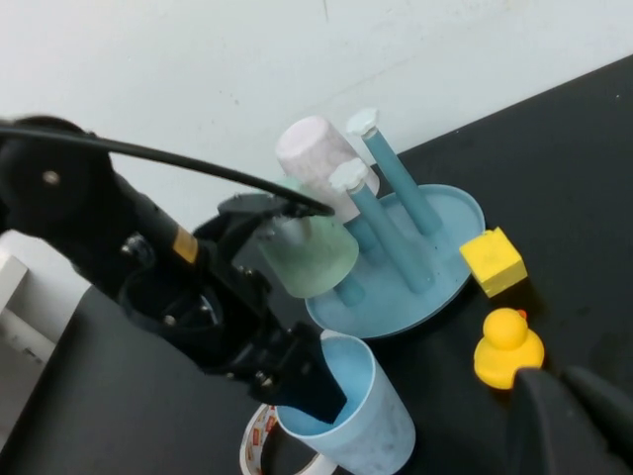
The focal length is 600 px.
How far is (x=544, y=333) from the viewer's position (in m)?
0.374

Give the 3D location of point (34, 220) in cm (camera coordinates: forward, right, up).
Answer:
(23.6, -10.7, 1.0)

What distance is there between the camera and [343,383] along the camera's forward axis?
0.377m

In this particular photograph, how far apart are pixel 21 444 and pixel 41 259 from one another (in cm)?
29.7

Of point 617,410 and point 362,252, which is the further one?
point 362,252

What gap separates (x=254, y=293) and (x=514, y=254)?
18.4 centimetres

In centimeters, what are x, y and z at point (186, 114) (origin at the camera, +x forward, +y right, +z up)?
(61.6, -12.5, 13.4)

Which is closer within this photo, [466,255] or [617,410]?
[617,410]

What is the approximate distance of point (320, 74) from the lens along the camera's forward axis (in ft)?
1.852

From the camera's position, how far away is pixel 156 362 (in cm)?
58.3

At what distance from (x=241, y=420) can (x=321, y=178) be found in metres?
0.198

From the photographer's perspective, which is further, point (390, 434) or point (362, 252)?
point (362, 252)

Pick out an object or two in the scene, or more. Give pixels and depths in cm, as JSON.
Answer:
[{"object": "yellow duck", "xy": [508, 348], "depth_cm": 35.5}]

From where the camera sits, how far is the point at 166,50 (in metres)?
0.570

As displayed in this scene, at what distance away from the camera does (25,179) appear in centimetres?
22.7

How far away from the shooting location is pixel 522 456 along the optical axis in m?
0.104

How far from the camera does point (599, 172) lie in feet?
1.441

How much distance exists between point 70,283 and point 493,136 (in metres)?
0.625
